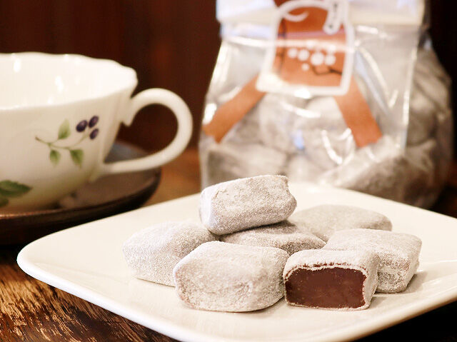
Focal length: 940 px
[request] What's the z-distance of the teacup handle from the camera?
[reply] 37.6 cm
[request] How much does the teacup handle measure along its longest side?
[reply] 4.8 cm
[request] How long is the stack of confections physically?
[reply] 8.9 cm
